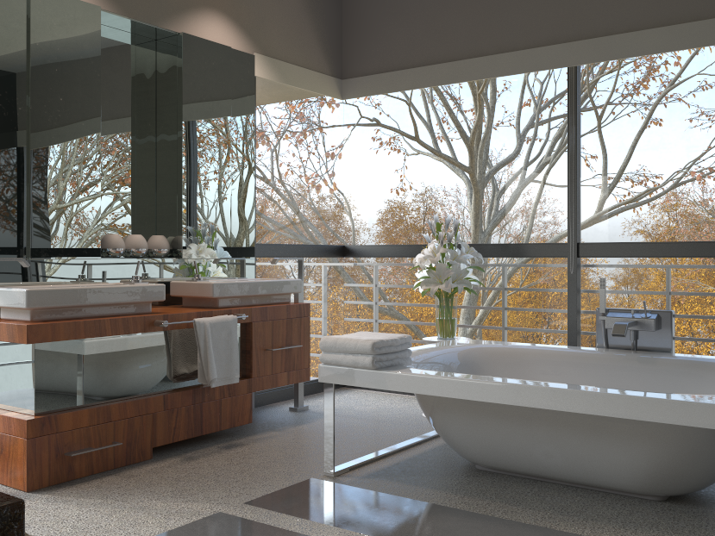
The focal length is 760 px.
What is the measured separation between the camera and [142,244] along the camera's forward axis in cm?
434

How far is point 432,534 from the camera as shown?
8.98 feet

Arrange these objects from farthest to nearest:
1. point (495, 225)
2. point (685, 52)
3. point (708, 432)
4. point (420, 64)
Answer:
1. point (495, 225)
2. point (685, 52)
3. point (420, 64)
4. point (708, 432)

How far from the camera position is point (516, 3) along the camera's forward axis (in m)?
4.93

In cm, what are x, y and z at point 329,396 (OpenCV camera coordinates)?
(-12, 58, 347)

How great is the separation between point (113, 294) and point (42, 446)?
0.75m

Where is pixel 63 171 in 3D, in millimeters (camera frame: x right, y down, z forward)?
(-1478, -484, 3889)

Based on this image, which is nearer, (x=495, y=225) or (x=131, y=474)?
(x=131, y=474)

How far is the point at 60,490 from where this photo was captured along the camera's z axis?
10.8 feet

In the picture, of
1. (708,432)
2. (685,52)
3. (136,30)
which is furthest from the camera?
(685,52)

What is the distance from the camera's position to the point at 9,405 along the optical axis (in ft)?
11.4

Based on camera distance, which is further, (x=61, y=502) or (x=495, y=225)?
(x=495, y=225)

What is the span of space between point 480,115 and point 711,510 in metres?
13.2

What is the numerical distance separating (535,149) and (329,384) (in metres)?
4.13

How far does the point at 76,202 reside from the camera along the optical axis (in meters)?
3.95

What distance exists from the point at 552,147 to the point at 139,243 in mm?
14975

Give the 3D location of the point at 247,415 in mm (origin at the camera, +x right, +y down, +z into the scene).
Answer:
(-617, 828, 4319)

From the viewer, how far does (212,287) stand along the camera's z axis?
13.7ft

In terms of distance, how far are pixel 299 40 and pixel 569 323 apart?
2686 mm

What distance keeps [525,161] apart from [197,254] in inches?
571

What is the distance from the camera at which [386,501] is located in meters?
3.11

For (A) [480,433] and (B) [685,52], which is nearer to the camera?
(A) [480,433]

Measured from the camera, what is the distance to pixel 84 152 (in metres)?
3.99
